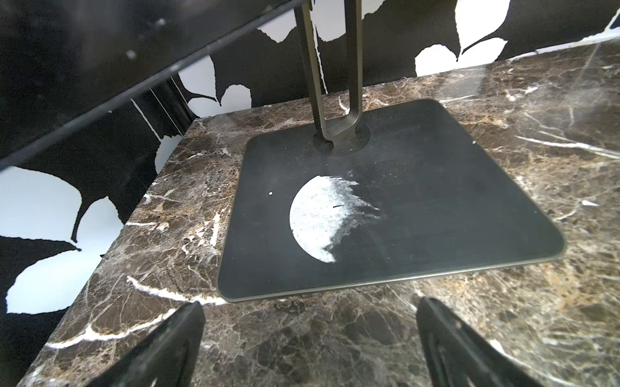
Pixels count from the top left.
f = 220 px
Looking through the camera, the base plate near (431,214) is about 18cm away.
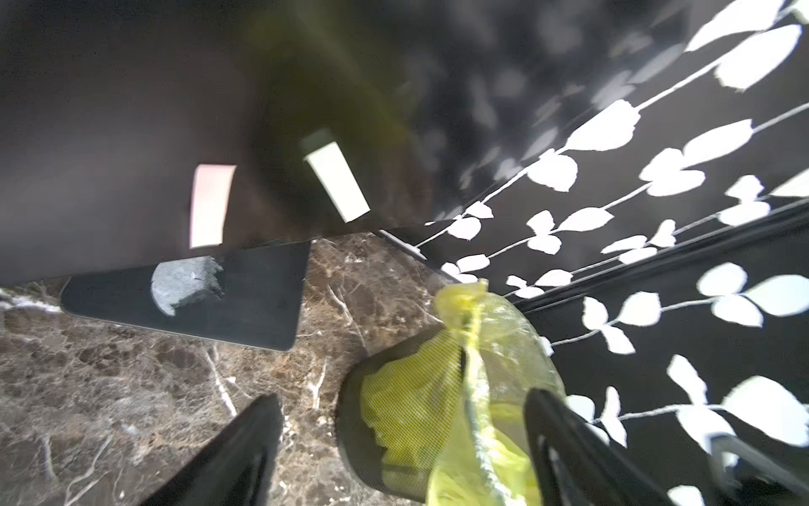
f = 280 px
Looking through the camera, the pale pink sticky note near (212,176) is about 18cm away.
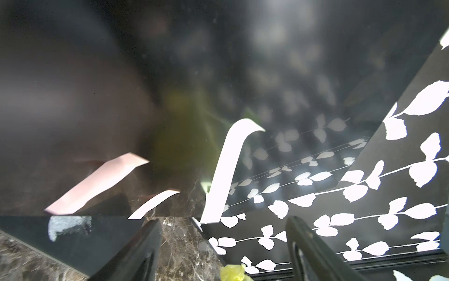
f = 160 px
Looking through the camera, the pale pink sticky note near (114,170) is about 13cm away.
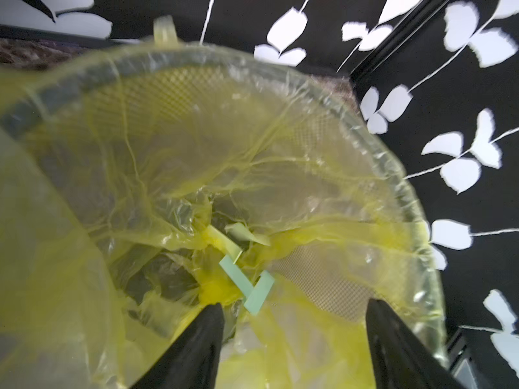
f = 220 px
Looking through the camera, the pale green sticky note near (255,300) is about 28cm away.
